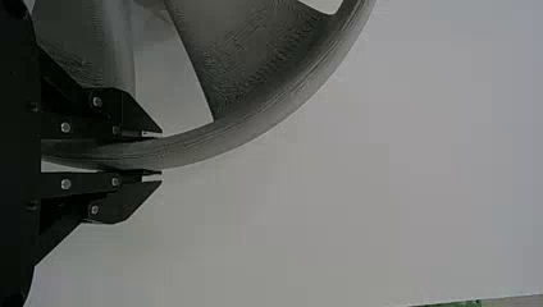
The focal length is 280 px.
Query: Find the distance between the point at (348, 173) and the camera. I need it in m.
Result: The depth is 0.246 meters.
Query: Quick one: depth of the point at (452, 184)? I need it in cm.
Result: Looks like 24.3 centimeters.
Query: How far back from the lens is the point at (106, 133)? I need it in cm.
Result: 11.3 centimeters from the camera.
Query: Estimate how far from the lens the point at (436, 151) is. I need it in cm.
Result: 24.4 centimeters from the camera.
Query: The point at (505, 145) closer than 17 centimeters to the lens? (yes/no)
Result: No.
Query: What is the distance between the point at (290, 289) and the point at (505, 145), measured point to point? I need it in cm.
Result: Approximately 23.0 centimeters.
